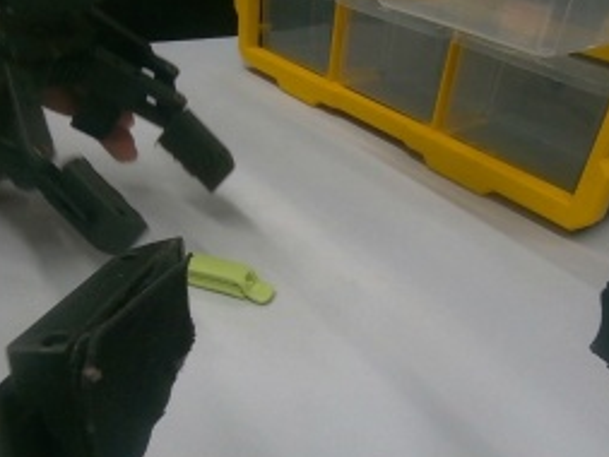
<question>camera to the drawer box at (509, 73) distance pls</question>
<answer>33.3 cm</answer>
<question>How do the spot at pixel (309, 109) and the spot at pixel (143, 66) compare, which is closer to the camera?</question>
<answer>the spot at pixel (143, 66)</answer>
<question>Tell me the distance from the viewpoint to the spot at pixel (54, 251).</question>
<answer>27.6 cm</answer>
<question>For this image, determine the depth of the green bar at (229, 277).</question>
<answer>24.9 cm</answer>
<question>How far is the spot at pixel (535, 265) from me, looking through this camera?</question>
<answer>29.7 cm</answer>
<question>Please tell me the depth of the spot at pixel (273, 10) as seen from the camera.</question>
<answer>51.3 cm</answer>
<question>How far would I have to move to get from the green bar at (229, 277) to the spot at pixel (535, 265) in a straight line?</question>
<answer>17.7 cm</answer>
